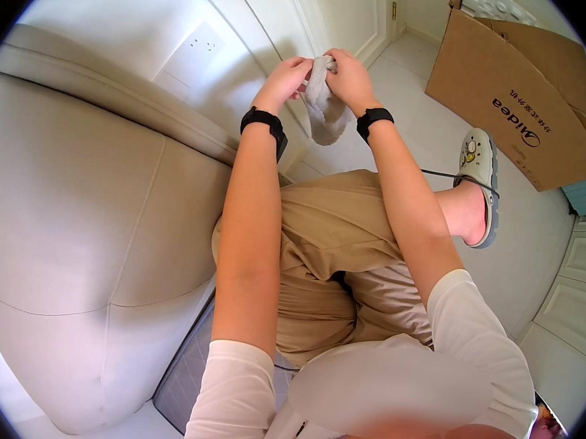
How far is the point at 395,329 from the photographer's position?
1.213 ft

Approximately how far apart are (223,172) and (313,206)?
0.481 feet

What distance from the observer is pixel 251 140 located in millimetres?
287

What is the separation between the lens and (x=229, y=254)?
25.2 cm

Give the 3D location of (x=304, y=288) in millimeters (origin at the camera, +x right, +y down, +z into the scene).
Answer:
(18, 112, 356)

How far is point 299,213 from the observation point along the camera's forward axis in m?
0.319

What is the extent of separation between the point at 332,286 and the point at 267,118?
0.309 meters

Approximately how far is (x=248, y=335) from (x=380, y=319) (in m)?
0.293

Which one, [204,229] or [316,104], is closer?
[204,229]

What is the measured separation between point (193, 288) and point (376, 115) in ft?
1.472

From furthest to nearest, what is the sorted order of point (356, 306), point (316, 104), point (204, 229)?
point (356, 306) > point (316, 104) > point (204, 229)

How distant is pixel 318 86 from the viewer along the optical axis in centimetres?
35.8

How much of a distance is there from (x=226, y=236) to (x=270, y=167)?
106 mm

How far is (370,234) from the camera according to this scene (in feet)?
1.060

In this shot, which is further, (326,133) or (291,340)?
(326,133)

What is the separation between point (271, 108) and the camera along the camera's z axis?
0.995 feet

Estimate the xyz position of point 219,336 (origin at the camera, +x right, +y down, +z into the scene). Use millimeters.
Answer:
(-82, 130, 218)

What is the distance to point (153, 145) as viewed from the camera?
213 millimetres

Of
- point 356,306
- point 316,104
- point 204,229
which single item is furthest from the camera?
point 356,306

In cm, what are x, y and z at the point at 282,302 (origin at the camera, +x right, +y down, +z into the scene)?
(-1.8, 13.6, 35.0)

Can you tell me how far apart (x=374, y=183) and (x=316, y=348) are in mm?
336

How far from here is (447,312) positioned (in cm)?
20.1
